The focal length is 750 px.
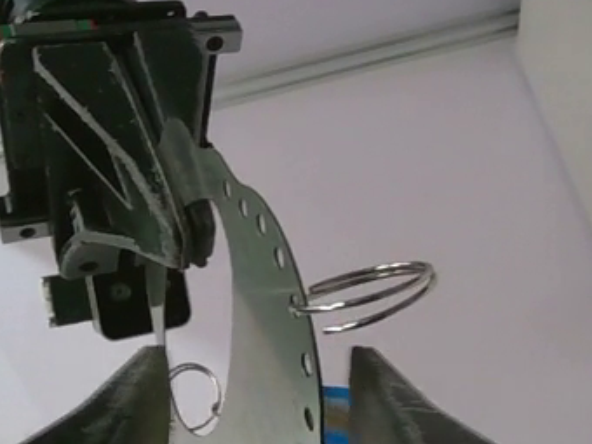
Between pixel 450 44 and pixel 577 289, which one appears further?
pixel 450 44

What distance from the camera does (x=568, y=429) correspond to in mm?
762

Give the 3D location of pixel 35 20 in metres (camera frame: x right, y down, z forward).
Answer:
(-0.083, -0.064, 0.238)

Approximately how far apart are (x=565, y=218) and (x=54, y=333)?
630 millimetres

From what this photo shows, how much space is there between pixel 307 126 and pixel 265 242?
0.900 m

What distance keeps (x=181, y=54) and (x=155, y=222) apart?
0.063 m

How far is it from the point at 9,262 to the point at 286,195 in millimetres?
377

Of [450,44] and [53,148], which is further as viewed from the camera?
[450,44]

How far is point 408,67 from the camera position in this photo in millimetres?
1052

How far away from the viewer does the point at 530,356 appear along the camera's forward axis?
2.656ft

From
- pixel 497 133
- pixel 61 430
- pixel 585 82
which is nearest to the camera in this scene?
pixel 61 430

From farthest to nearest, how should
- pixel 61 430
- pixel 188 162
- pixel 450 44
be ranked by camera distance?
pixel 450 44
pixel 188 162
pixel 61 430

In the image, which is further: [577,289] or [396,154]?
[396,154]

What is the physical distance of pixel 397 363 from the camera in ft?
2.716

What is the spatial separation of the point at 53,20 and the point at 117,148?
7.0cm

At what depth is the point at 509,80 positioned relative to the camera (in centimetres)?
101.1

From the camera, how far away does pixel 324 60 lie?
3.457 feet

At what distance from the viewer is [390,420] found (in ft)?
0.335

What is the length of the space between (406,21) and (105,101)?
2.874 ft

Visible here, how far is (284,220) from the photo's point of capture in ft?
3.117

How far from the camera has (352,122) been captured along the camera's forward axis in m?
1.016

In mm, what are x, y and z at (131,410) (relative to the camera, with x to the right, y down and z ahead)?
(-24, 27, 105)

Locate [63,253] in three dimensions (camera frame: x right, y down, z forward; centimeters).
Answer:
(-8.5, 1.2, 27.0)
